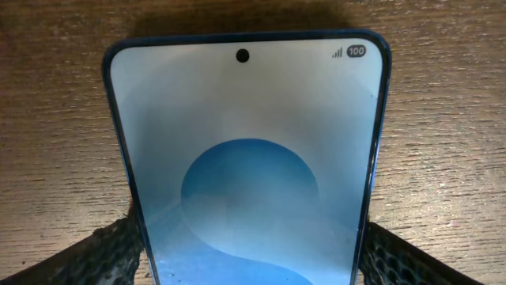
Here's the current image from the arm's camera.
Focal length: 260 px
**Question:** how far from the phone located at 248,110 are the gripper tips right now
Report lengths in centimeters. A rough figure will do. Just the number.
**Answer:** 5

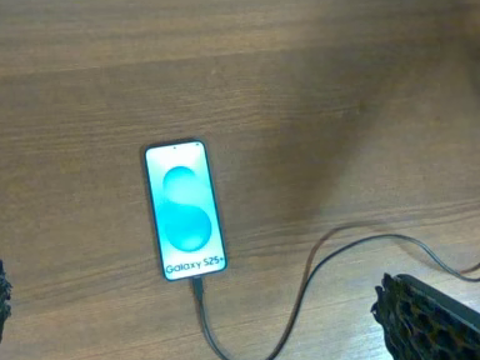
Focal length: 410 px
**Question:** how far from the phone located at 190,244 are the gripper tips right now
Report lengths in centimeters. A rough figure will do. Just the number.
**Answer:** 39

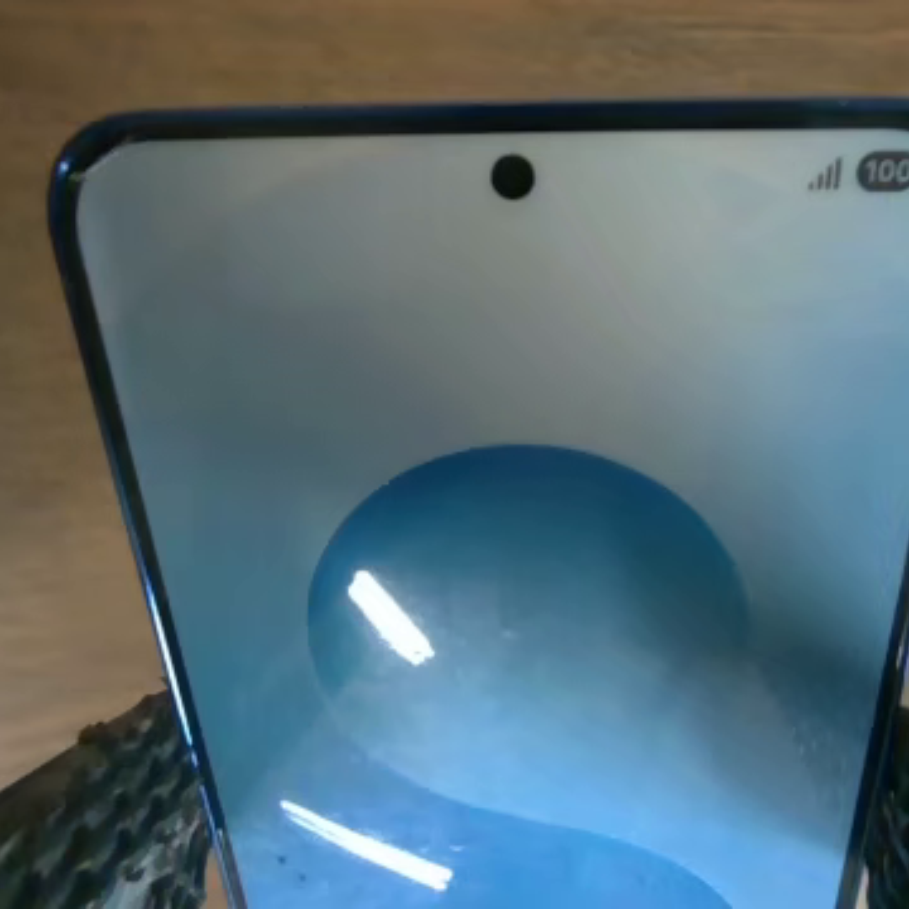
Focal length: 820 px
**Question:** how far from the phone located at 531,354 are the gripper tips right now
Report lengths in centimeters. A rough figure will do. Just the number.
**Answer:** 5

